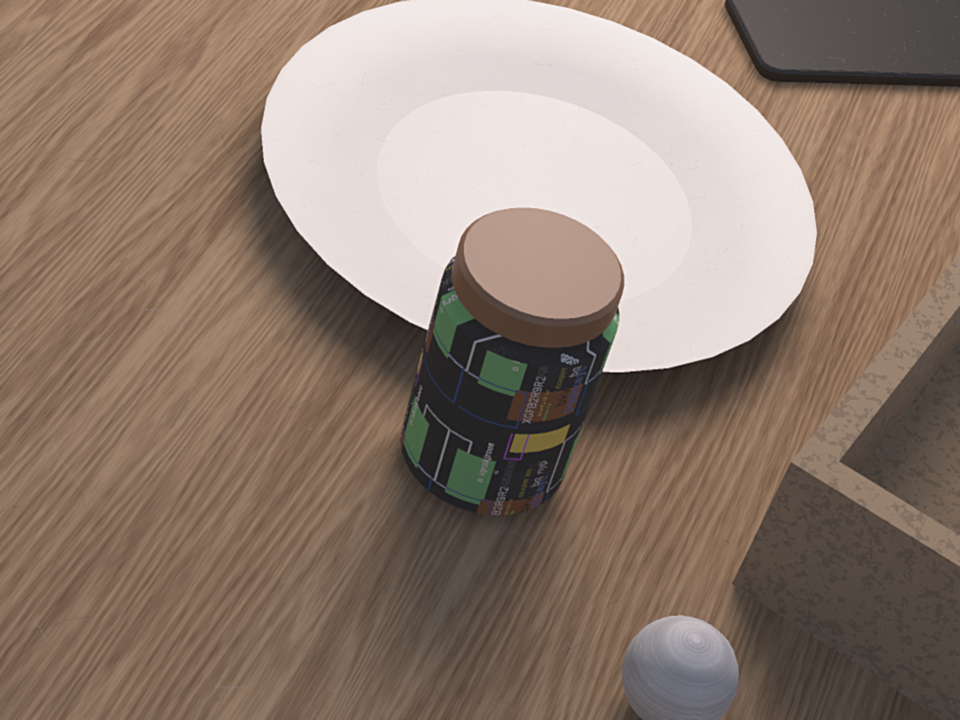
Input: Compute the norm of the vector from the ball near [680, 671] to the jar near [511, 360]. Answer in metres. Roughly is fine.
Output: about 0.13 m
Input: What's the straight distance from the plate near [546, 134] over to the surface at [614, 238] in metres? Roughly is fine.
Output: about 0.08 m
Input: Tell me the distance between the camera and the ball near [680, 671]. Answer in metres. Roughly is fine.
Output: about 0.69 m
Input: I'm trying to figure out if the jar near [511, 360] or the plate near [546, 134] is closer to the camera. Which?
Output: the jar
